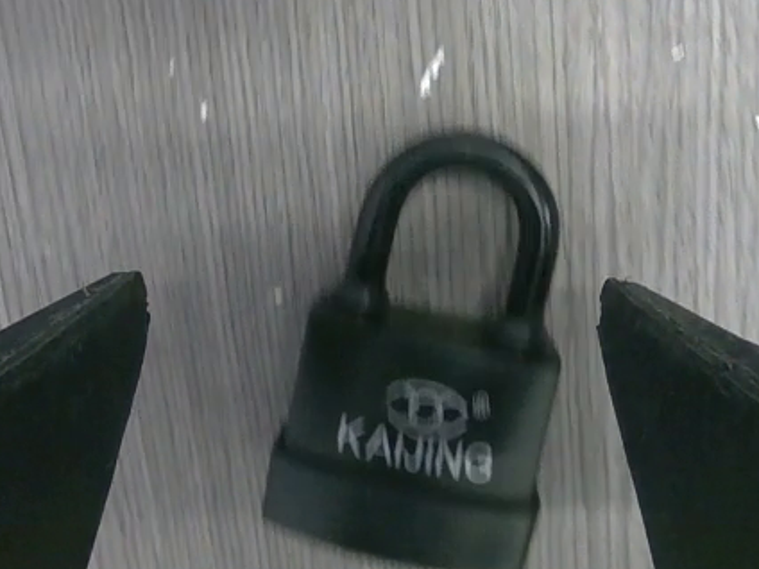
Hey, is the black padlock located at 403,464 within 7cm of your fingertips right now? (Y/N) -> Y.
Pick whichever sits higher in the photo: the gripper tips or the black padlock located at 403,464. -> The gripper tips.
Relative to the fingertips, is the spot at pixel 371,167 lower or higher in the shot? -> Higher.
